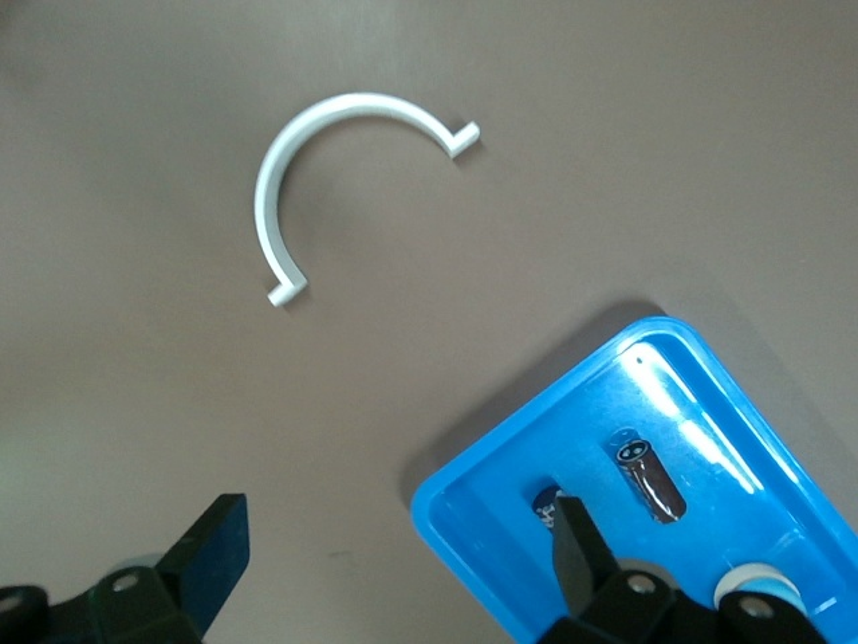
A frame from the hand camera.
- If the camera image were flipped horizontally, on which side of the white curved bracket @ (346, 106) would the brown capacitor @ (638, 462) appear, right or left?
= left
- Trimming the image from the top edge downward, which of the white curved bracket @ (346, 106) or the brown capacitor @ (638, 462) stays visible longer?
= the brown capacitor
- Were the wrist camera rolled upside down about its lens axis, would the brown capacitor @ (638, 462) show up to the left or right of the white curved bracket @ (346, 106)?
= left
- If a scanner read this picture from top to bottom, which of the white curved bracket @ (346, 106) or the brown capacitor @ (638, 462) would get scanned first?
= the white curved bracket
